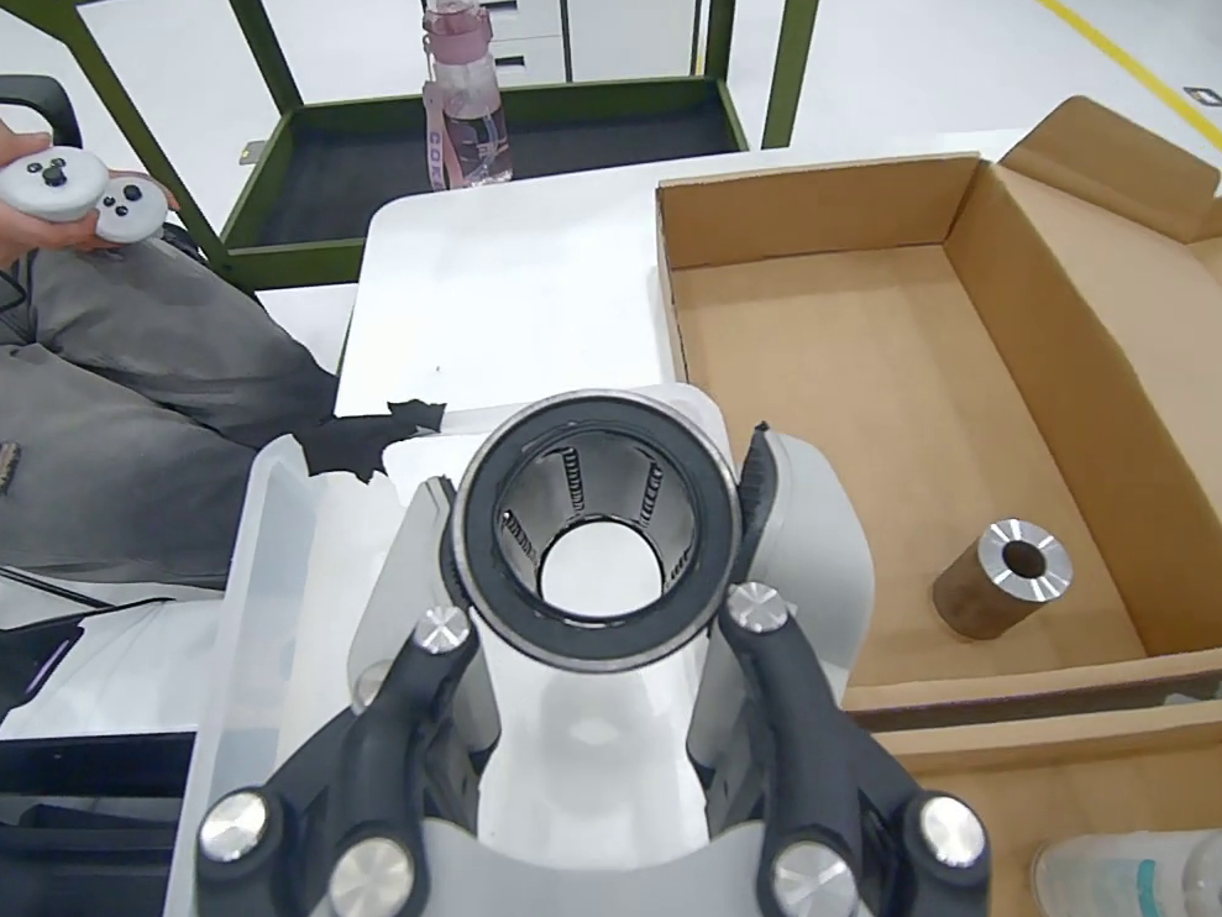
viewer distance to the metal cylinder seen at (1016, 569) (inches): 10.1
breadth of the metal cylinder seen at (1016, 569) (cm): 3.6
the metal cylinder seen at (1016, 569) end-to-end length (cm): 6.0
